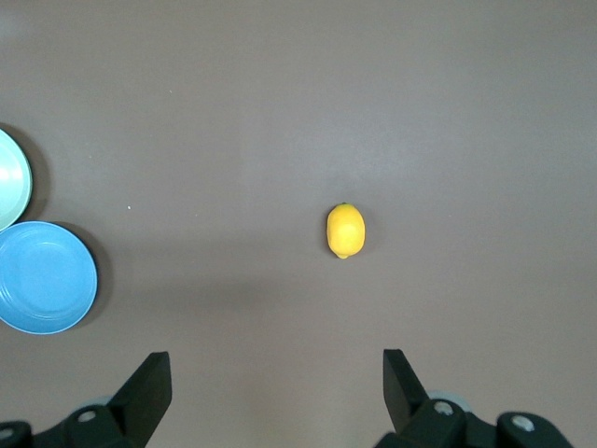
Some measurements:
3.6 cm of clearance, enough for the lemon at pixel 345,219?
no
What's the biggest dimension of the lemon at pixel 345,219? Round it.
approx. 9 cm
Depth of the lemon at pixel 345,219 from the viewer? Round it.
approx. 58 cm
